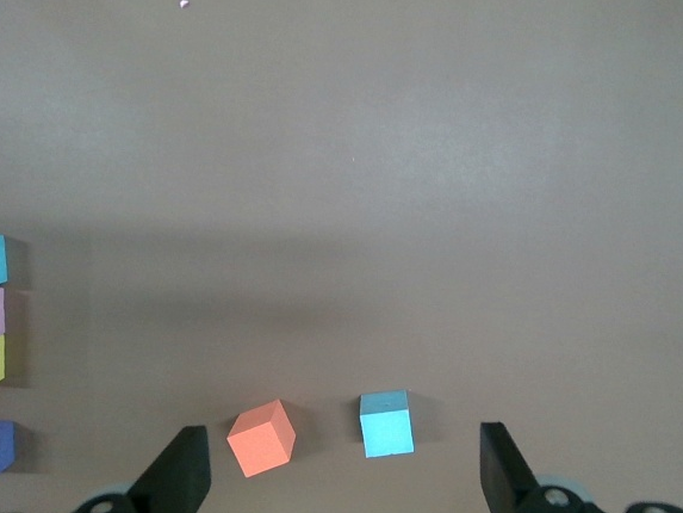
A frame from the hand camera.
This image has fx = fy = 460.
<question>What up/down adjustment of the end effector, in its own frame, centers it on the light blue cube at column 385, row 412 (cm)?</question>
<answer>17.4cm down</answer>
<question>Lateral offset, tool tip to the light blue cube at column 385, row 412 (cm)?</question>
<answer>2.7cm to the right</answer>
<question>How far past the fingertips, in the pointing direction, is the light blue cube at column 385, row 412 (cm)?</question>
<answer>39.2cm</answer>
